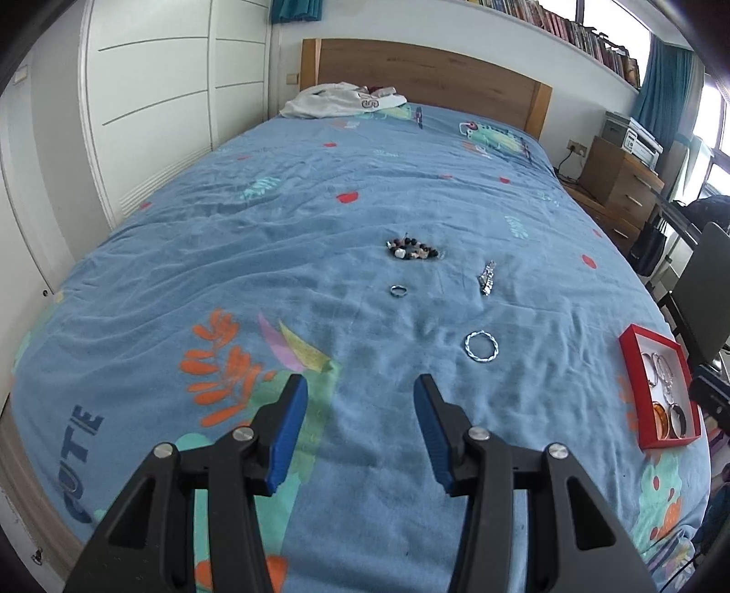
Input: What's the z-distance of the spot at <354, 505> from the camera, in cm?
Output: Roughly 18.4 cm.
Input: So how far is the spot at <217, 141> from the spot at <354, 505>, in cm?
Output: approx 160.1 cm
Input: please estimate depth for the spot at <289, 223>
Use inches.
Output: 15.7 in, roughly.
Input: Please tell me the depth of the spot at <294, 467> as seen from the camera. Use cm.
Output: Its depth is about 20.1 cm.
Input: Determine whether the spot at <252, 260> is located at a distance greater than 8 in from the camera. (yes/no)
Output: yes
